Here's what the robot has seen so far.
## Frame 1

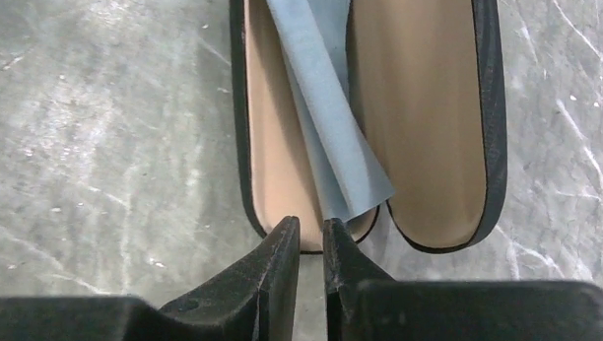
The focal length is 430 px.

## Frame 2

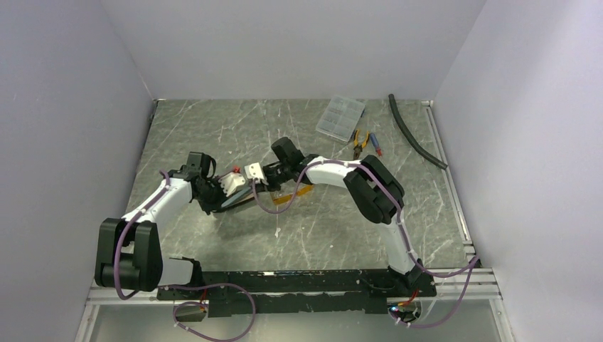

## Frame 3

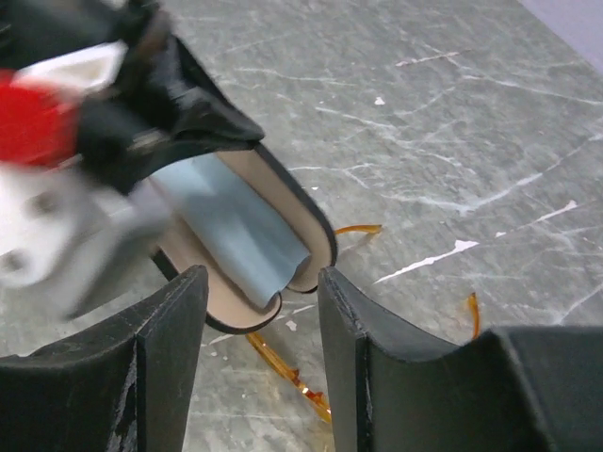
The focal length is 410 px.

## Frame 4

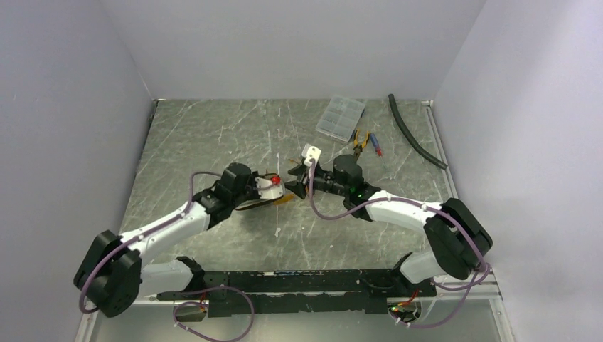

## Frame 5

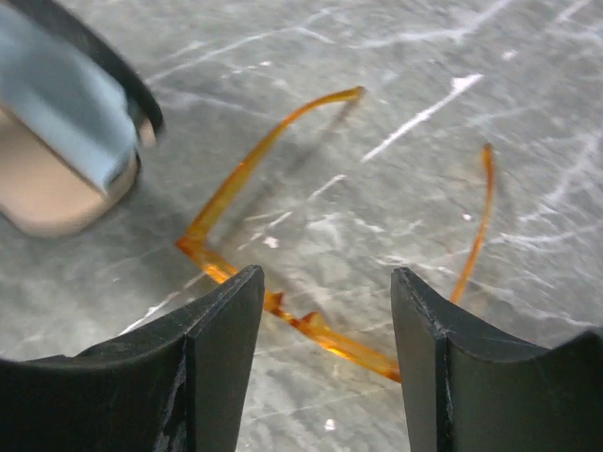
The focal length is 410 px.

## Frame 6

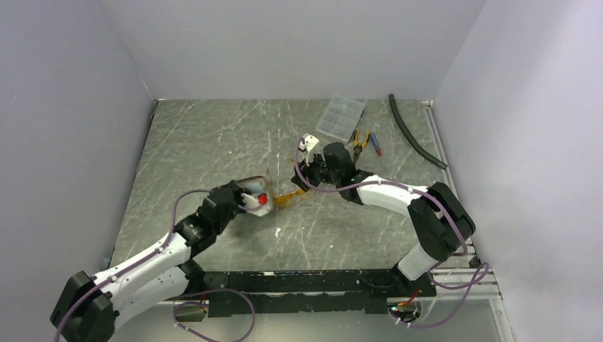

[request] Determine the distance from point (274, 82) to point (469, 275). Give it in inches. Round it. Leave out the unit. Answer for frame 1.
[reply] 5
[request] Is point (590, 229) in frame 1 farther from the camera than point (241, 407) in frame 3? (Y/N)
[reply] N
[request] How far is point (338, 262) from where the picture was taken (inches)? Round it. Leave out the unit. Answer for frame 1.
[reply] 4
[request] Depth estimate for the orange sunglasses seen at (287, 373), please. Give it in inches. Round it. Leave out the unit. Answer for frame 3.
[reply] 11
